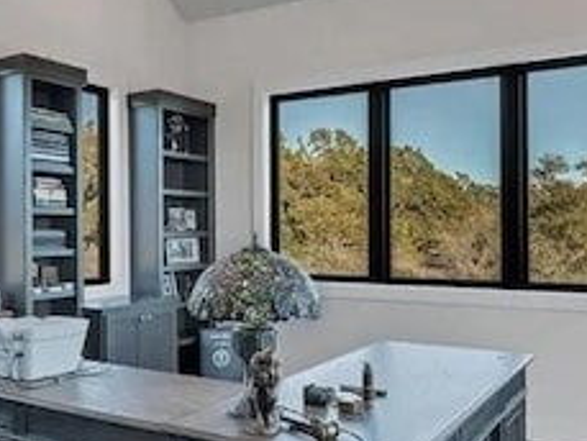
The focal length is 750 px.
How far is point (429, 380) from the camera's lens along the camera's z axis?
2774 mm

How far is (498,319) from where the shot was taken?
514 cm

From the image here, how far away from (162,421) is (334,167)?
3.93 meters

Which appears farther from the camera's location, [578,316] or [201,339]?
[201,339]

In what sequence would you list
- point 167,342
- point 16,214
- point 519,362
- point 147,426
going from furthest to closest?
1. point 167,342
2. point 16,214
3. point 519,362
4. point 147,426

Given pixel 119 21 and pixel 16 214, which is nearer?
pixel 16 214

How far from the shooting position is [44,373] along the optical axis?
2708 mm

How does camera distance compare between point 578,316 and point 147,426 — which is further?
point 578,316

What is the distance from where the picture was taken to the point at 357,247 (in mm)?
5800

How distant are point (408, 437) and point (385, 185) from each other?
12.3ft

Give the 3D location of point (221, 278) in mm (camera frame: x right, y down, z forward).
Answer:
(-228, 180, 2295)

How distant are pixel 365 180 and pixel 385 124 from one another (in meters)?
0.45

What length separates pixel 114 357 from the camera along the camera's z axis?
4.91m

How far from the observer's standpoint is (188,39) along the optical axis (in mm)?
6481

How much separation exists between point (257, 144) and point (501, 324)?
233 centimetres

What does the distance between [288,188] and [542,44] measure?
2.16m

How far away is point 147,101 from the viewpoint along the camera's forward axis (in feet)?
18.5

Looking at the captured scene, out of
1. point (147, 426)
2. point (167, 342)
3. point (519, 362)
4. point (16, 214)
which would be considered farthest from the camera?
point (167, 342)

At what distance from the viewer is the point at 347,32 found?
5.72 m

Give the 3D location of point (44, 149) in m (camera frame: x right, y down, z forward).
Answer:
(-1.60, -0.45, 4.69)

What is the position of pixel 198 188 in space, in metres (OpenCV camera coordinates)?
(-0.82, -0.27, 6.33)

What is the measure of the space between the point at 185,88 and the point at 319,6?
53.9 inches

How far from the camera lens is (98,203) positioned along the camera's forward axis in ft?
18.3
